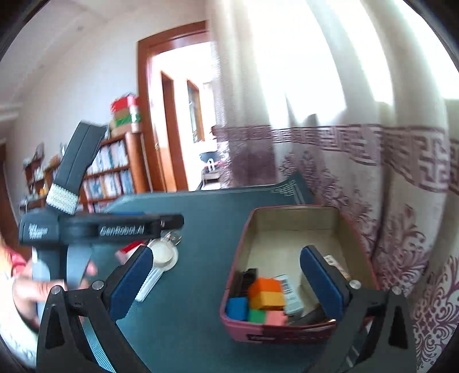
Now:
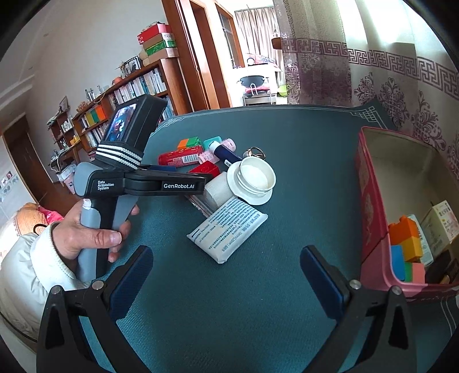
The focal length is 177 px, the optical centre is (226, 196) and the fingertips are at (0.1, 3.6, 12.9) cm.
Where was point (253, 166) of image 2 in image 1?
[157, 246]
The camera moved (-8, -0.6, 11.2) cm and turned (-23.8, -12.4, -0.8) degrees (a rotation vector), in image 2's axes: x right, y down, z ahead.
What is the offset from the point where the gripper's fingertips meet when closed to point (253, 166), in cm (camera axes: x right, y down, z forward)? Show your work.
In image 1: (157, 246)
Lens distortion: too large to triangulate
Depth ~ 22.7 cm
Right of the camera = (x - centre x) * depth / focal length = (253 - 226) * 22.7 / 177 = 3.5 cm
Down from the camera = (y - centre y) * depth / focal length = (166 - 196) * 22.7 / 177 = -3.8 cm
From the fingertips = (right, down, depth) - fingertips = (3.5, -3.8, 22.7) - (0.1, 3.6, 12.9) = (3.4, -7.4, 9.8) cm
Would the fingertips close on that exact spot? no
